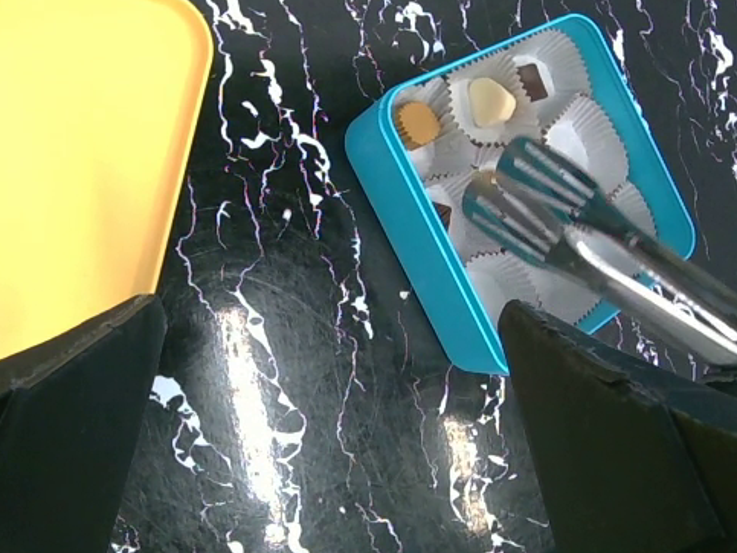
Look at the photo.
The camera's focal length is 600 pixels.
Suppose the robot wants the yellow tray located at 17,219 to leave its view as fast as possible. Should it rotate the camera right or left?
Right
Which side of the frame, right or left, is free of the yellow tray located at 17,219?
Right
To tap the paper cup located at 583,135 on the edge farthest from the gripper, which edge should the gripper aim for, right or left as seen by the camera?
Right
